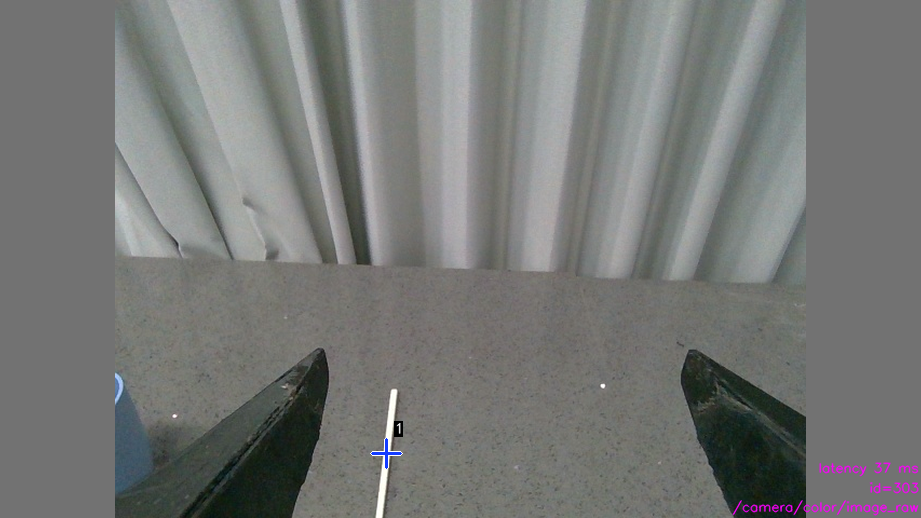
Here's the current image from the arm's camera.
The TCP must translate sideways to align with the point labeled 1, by 8 cm to the left.
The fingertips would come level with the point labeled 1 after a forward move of 18 cm.
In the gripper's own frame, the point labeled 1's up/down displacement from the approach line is 28 cm down.
